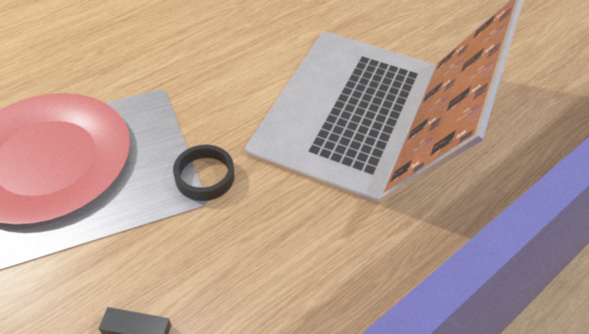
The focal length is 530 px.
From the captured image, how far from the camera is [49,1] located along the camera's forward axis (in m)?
1.103

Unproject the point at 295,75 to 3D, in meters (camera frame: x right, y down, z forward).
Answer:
(0.002, -0.167, 0.970)

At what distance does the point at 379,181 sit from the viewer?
82.5 cm

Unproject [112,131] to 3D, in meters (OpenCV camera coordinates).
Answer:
(-0.299, -0.059, 0.867)

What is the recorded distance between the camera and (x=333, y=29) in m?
1.078

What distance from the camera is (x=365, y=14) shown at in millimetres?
1115

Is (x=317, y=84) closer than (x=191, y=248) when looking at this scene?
No

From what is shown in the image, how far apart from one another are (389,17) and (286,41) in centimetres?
23.2

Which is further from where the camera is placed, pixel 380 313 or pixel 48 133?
pixel 48 133

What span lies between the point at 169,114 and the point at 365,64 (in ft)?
1.227

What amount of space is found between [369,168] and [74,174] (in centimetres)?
45.9

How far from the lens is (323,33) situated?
105.1 centimetres

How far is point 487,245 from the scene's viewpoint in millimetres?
274

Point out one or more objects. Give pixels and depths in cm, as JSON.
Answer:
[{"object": "laptop", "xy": [384, 110], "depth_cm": 92.1}, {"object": "plate", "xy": [57, 155], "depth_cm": 84.1}]

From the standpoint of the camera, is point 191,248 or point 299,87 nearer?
point 191,248

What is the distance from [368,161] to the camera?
0.848 meters

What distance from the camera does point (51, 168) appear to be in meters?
0.825

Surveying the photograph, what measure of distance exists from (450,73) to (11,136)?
729mm
